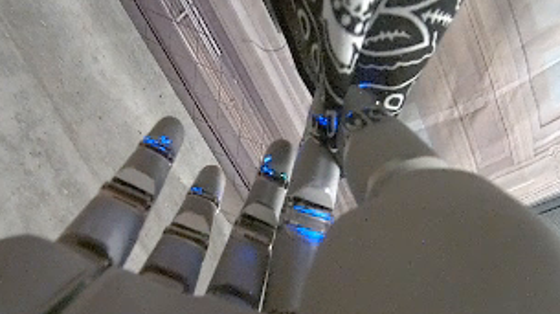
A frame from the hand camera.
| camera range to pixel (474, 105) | 67 centimetres |
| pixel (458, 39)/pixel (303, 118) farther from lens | pixel (303, 118) |
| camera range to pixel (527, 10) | 62 centimetres |
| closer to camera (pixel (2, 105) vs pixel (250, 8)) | pixel (2, 105) |
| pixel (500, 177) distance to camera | 71 centimetres |
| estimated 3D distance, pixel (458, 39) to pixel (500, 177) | 23 centimetres |
